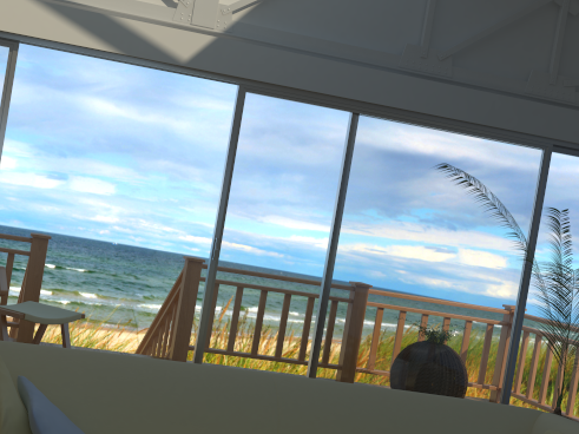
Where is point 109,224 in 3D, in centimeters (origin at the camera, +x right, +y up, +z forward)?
(-217, -9, 1250)

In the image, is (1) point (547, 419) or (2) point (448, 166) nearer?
(1) point (547, 419)

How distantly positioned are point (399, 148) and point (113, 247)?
22.1 ft

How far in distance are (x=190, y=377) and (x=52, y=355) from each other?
49cm

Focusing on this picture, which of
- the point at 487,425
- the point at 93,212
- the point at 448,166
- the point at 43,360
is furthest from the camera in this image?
the point at 93,212

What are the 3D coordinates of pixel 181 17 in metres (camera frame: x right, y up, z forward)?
(-0.62, 1.14, 5.99)

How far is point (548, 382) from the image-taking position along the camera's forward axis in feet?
22.4

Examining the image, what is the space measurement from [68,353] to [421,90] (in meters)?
3.40

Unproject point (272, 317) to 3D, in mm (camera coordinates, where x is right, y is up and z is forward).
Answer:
(-100, -603, 6243)

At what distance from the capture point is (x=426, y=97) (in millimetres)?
6384

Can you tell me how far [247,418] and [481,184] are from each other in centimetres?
335

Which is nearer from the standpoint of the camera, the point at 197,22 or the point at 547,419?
the point at 547,419

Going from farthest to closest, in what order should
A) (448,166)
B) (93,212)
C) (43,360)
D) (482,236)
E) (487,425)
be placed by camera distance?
(93,212), (482,236), (448,166), (487,425), (43,360)

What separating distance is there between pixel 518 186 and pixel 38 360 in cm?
393

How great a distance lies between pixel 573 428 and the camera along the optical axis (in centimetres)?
389

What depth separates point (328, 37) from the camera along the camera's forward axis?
6.30 metres

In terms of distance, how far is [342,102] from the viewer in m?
6.28

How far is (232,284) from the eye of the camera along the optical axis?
243 inches

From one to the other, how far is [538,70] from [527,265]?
123cm

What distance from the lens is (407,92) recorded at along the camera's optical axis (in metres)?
6.35

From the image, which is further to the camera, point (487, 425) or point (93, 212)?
point (93, 212)

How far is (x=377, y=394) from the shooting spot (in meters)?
3.92

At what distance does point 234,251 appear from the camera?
6160 mm
